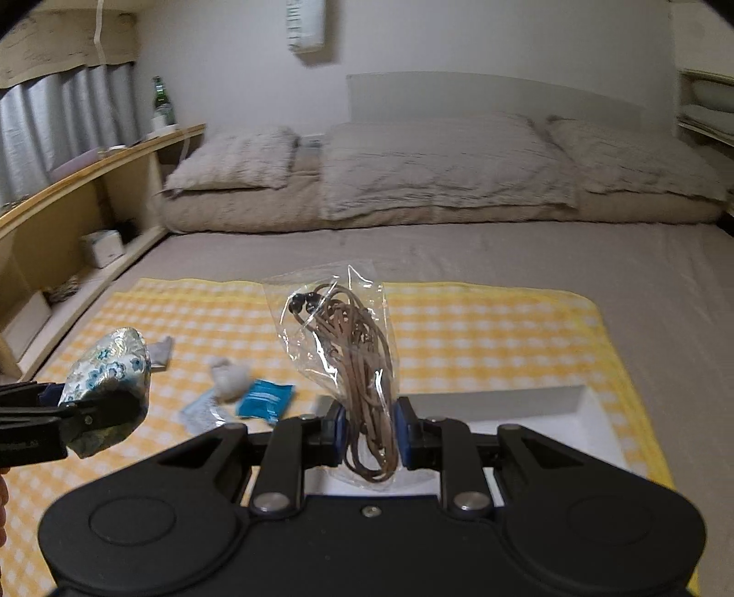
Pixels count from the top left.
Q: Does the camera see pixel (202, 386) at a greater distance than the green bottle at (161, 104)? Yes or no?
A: No.
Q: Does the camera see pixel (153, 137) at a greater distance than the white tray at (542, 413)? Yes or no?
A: Yes.
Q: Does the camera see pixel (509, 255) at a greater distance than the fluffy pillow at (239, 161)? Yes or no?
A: No.
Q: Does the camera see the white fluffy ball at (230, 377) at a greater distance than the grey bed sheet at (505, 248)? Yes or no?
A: No.
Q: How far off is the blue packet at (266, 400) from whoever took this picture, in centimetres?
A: Around 41.0 centimetres.
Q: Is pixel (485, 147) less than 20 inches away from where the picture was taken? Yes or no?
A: No.
